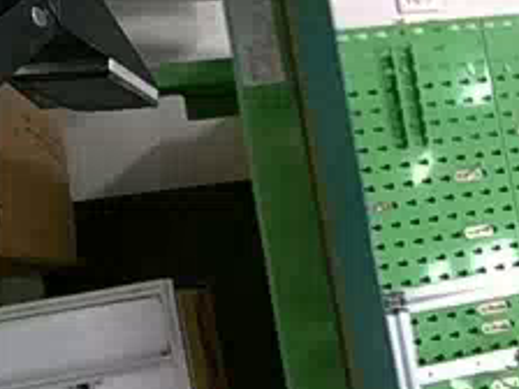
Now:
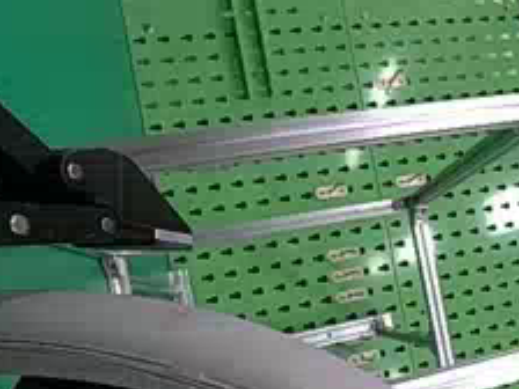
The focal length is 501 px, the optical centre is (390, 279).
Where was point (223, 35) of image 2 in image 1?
[384, 91]
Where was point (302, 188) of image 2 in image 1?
[452, 228]
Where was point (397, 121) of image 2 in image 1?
out of view
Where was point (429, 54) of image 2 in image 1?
out of view
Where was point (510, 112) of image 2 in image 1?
out of view
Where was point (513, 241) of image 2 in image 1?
out of view
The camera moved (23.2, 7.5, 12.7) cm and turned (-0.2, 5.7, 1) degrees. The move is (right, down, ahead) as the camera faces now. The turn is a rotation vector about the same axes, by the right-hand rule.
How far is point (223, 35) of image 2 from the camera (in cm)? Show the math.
In image 1: (384, 91)
Lens distortion: small
With the camera's turn undone = (384, 91) rotated by (0.2, -5.7, -1) degrees = (331, 88)
Parallax in x = 331 − 223 = 108 px
Pixels from centre = 331 − 390 = -59 px
Depth = (focal length × move right − pixels from centre × move ahead) ÷ parallax = (501 × 23.2 − (-59) × 12.7) ÷ 108 = (11623.2 − (-749.3)) ÷ 108 = 12372.5 ÷ 108 = 114.6 cm
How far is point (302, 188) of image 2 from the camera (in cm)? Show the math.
In image 1: (452, 228)
Lens distortion: small
With the camera's turn undone = (452, 228) rotated by (0.2, -5.7, -1) degrees = (401, 226)
Parallax in x = 401 − 302 = 99 px
Pixels from centre = 401 − 390 = 11 px
Depth = (focal length × move right − pixels from centre × move ahead) ÷ parallax = (501 × 23.2 − 11 × 12.7) ÷ 99 = (11623.2 − 139.7) ÷ 99 = 11483.5 ÷ 99 = 116.0 cm
